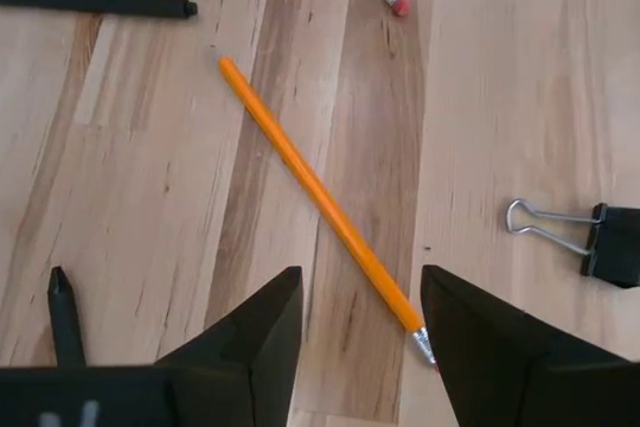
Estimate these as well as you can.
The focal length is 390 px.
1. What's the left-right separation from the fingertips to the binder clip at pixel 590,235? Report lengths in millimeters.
102 millimeters right to line up with the binder clip at pixel 590,235.
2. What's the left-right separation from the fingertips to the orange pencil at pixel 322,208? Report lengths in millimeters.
14 millimeters left to line up with the orange pencil at pixel 322,208.
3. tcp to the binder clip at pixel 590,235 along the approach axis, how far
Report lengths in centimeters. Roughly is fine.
That'd be 6 centimeters.
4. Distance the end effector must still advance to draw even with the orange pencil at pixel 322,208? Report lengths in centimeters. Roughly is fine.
I'd say 7 centimeters.
